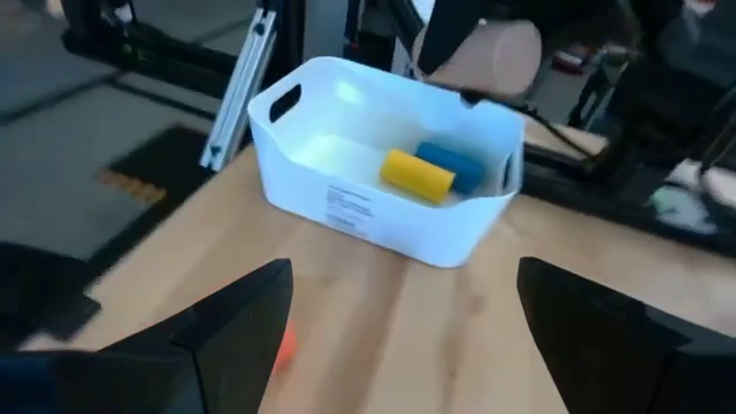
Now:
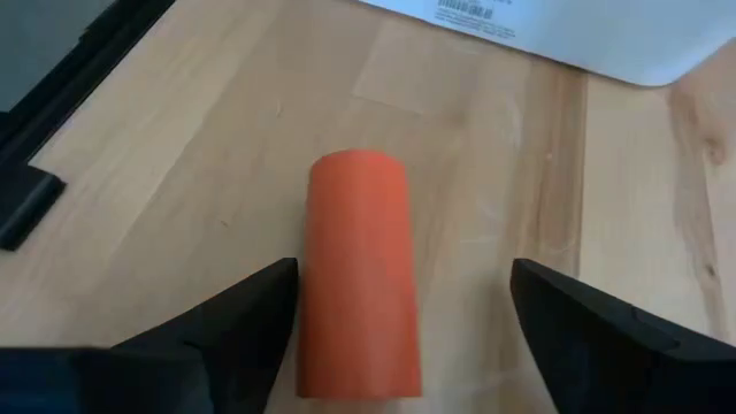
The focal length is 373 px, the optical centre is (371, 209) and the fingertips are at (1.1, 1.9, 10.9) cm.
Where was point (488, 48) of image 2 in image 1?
[355, 241]
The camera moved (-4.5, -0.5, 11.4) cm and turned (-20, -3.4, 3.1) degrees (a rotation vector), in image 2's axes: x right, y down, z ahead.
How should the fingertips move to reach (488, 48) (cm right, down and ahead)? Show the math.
Same point in image 1: (355, 241)
Lens distortion: small
Corrected for the turn = (355, 241) rotated by (20, 3.4, -3.1) degrees = (375, 109)
Disparity in x = 375 − 488 = -113 px
Pixels from centre = 375 − 371 = 4 px
Depth = (focal length × move right − pixels from centre × move ahead) ÷ disparity = (373 × (-4.5) − 4 × 11.4) ÷ (-113) = (-1678.5 − 45.6) ÷ (-113) = -1724.1 ÷ (-113) = 15.3 cm
Right of the camera = (x − centre x) × depth ÷ focal length = (488 − 371) × 15.3 ÷ 373 = 4.8 cm
Down from the camera = (y − centre y) × depth ÷ focal length = (48 − 209) × 15.3 ÷ 373 = -6.6 cm
Offset = (right, down, depth) − fingertips = (4.8, -6.6, 15.3) − (1.1, 1.9, 10.9) = (3.7, -8.5, 4.4) cm
Would closing now pinch that exact spot? no
